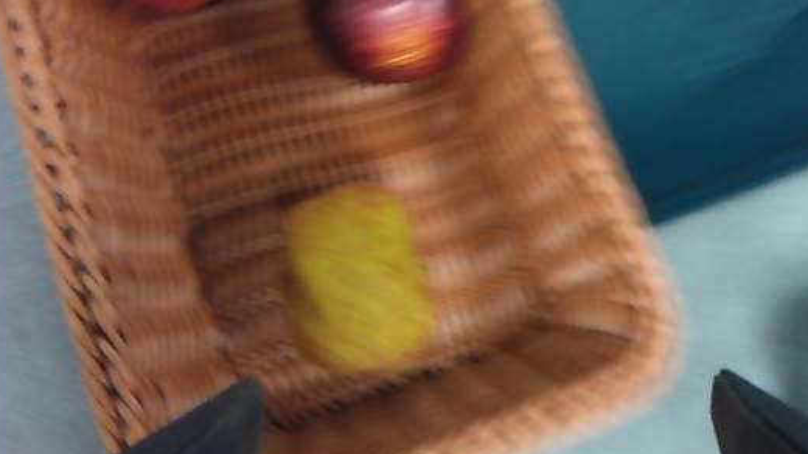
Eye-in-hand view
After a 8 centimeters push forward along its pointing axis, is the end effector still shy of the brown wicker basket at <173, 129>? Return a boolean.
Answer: True
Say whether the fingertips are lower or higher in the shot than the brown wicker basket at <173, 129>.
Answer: Lower.
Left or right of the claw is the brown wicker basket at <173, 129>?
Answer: Left.
